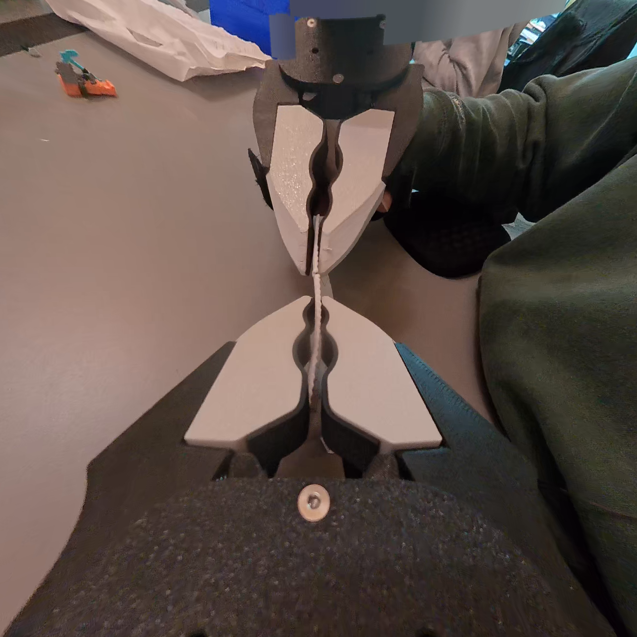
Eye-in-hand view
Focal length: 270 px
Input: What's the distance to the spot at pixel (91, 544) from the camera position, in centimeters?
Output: 5 centimeters.
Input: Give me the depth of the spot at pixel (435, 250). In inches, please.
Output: 11 inches.
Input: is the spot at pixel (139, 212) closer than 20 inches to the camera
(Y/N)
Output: Y.
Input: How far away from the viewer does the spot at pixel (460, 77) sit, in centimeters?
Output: 77 centimeters.
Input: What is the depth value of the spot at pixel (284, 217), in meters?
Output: 0.14 meters.
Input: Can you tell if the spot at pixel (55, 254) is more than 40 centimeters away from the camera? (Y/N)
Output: N.
